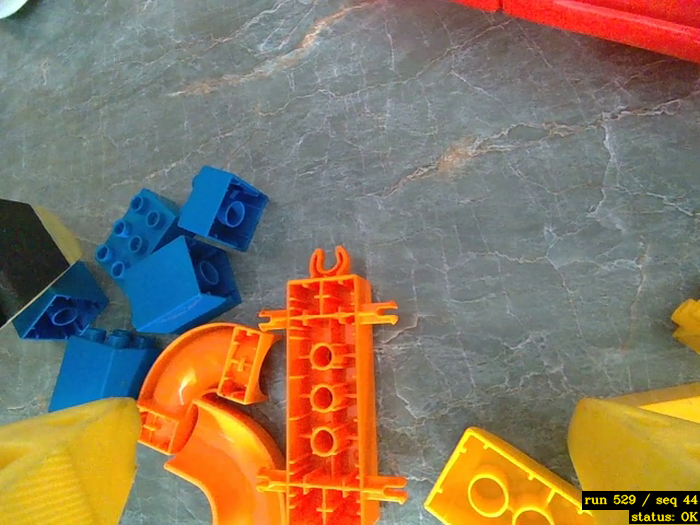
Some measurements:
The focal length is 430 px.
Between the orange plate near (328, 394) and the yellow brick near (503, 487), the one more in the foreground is the yellow brick.
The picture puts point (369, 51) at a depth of 22.1 cm.
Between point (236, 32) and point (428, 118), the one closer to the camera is point (428, 118).
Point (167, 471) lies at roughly 21.0 cm from the camera.
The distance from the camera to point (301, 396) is 17.5 cm.
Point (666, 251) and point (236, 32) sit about 25.1 cm from each other.
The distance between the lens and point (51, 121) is 30.3 cm.
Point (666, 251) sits 15.7 cm from the camera.
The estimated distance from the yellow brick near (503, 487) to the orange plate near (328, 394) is 7.2 cm.
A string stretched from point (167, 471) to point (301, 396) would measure 9.3 cm.
